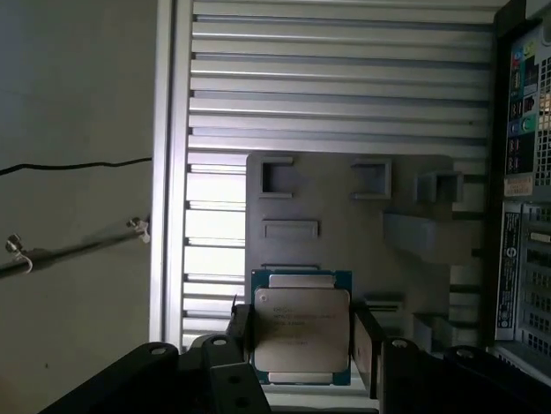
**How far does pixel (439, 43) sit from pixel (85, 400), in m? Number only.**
0.420

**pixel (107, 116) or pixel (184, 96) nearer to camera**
pixel (184, 96)

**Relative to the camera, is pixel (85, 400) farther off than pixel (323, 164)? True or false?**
False

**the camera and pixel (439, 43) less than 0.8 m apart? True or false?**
True

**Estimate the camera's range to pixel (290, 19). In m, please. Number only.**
0.369

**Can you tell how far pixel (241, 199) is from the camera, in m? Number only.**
0.375

